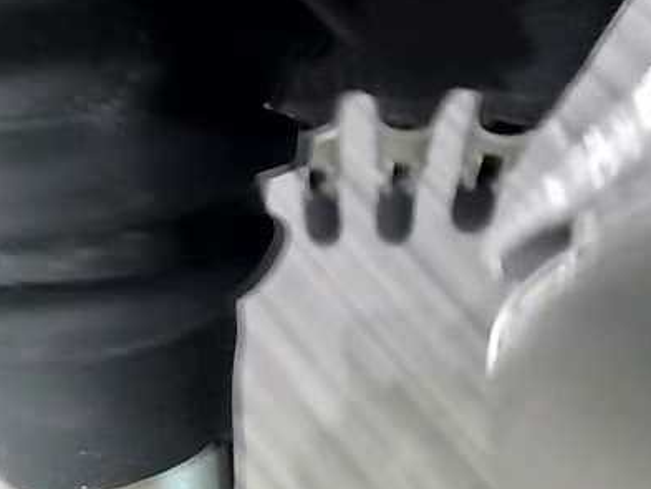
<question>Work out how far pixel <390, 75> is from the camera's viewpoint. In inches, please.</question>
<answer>3.7in</answer>
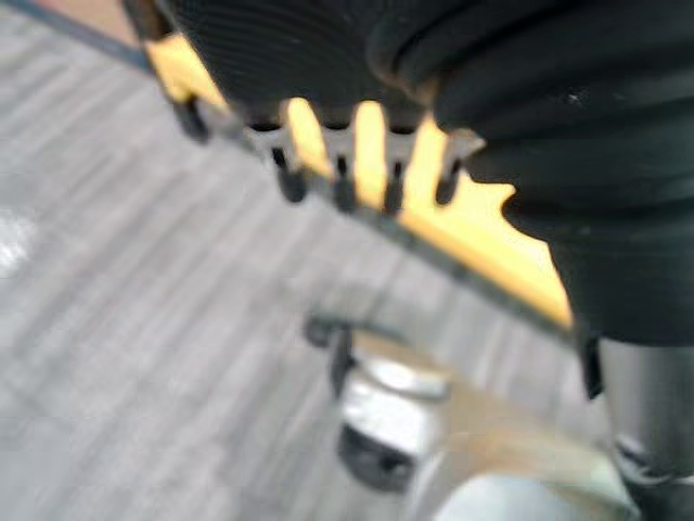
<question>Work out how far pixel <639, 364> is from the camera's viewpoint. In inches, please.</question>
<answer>5.0in</answer>
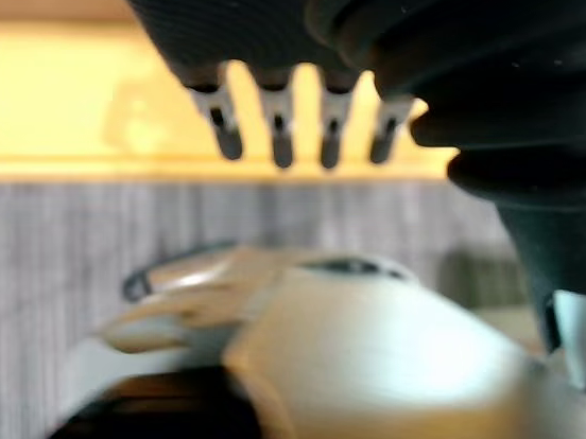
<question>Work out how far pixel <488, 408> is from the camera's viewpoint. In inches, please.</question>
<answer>4.2in</answer>
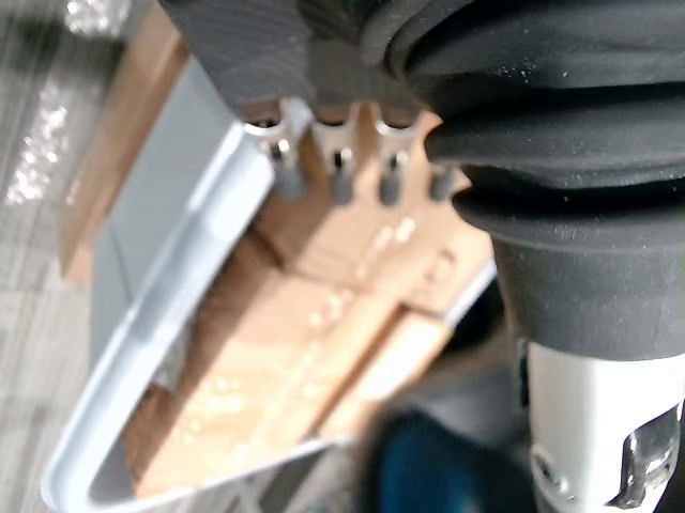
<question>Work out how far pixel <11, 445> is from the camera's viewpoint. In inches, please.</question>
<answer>28.8in</answer>
